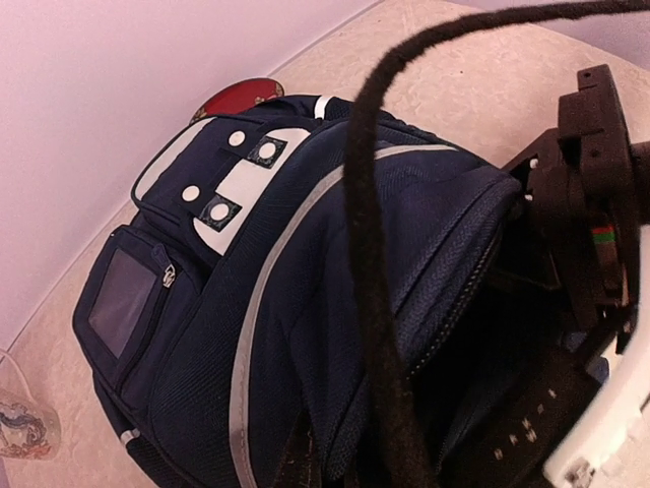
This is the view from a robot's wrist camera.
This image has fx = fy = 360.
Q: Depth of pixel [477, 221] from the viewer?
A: ~8.9 centimeters
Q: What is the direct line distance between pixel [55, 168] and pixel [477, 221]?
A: ~54.2 centimeters
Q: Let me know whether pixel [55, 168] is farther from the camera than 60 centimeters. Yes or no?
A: No
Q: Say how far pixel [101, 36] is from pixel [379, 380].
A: ~52.2 centimeters
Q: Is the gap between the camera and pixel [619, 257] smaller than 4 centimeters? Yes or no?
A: No
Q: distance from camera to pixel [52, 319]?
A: ~42.2 centimeters
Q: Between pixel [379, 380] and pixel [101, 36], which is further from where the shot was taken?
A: Pixel [101, 36]
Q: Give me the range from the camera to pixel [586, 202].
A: ~7.2 centimeters
